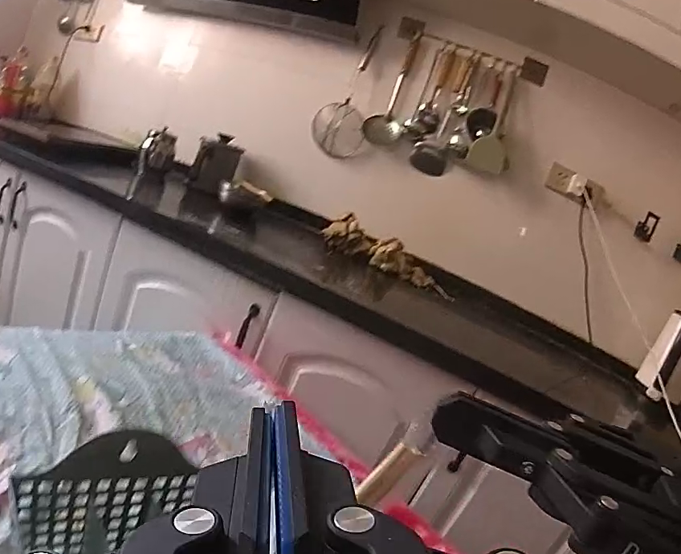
The estimated depth of the spot at pixel (208, 453) from the camera is 0.565 meters.
In this photo, of the spot at pixel (75, 223) and the spot at pixel (551, 125), the one closer to the camera is the spot at pixel (75, 223).
The spot at pixel (210, 290) and the spot at pixel (75, 223) sit about 0.396 meters from each other.
Between the spot at pixel (291, 71) and the spot at pixel (256, 242), the one more in the foreground is the spot at pixel (256, 242).
Looking through the camera, the spot at pixel (210, 290) is about 0.937 meters away.
